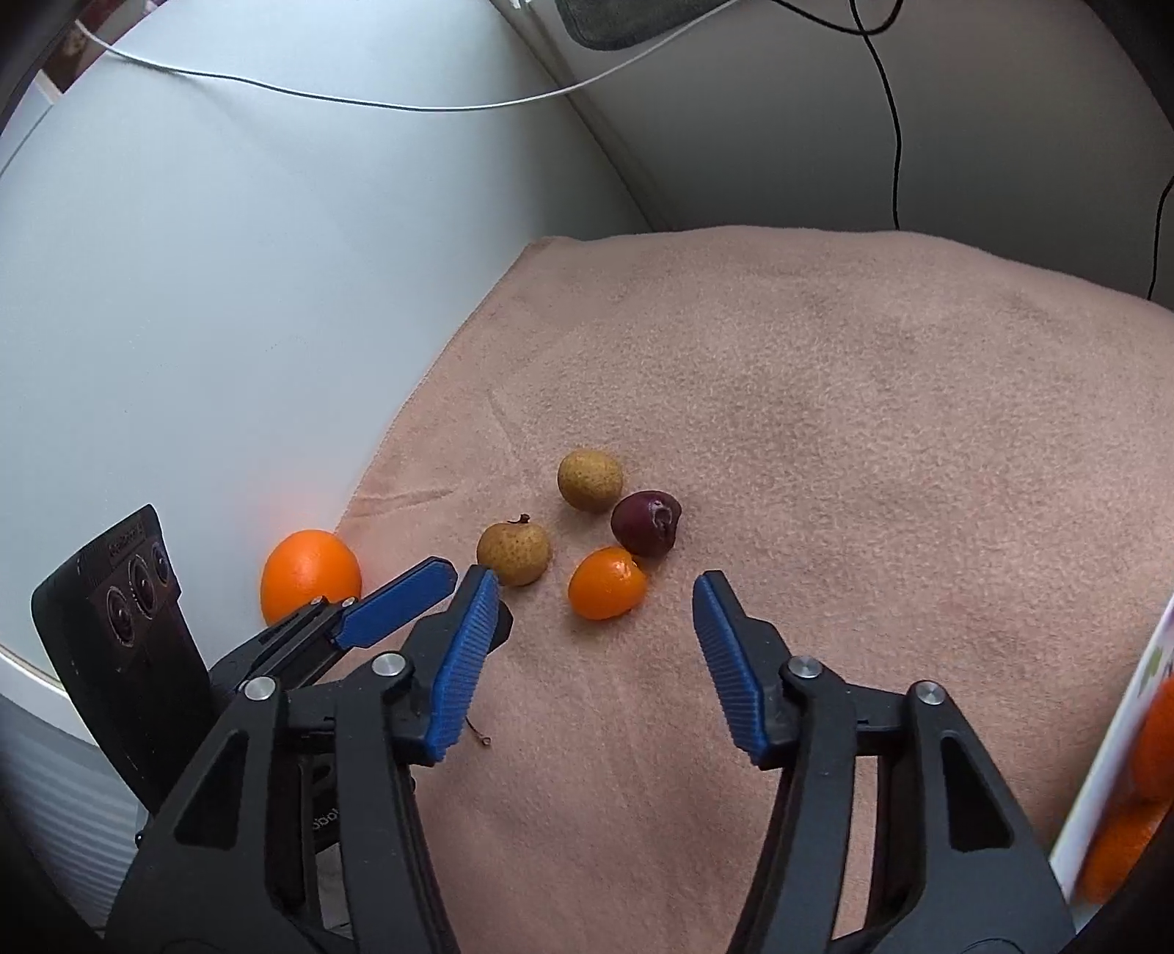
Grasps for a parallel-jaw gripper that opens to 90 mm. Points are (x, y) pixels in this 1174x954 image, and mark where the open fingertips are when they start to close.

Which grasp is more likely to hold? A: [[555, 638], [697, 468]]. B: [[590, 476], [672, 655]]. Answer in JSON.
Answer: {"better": "A", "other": "blocked"}

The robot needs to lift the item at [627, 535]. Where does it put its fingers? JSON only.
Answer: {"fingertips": [[564, 629], [700, 487]]}

